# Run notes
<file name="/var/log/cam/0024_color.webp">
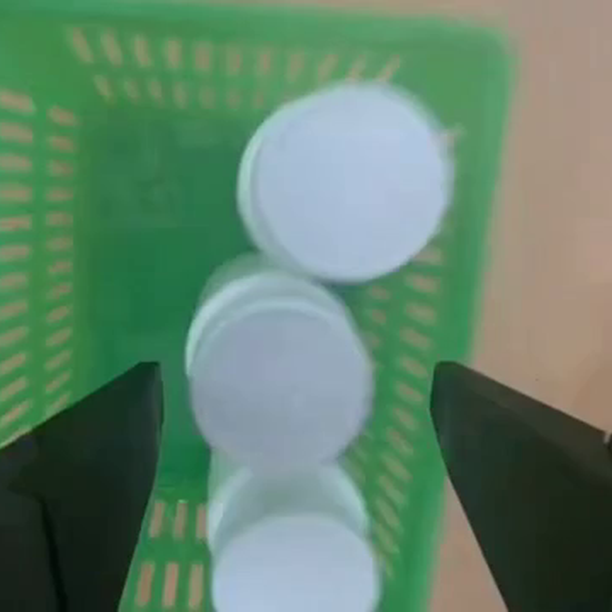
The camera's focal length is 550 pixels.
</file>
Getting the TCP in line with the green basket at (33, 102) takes 7 cm to the left and 6 cm up.
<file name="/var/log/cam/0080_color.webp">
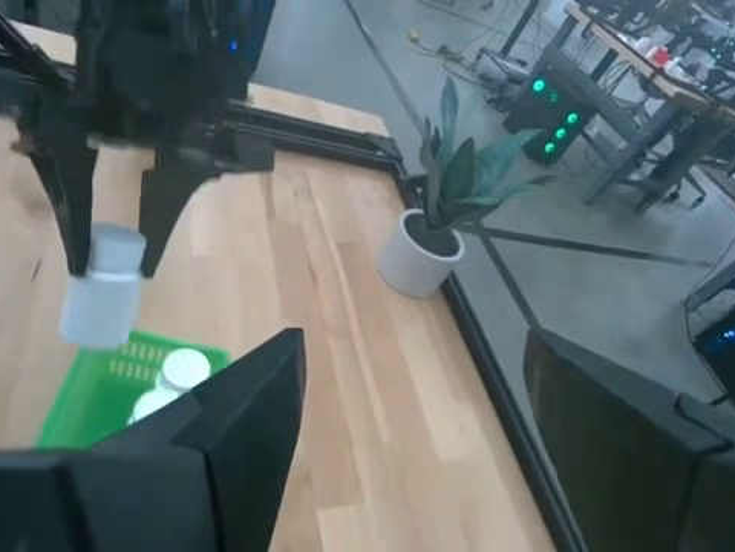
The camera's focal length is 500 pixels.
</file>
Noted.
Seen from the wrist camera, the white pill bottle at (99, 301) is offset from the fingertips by 16 cm to the left.
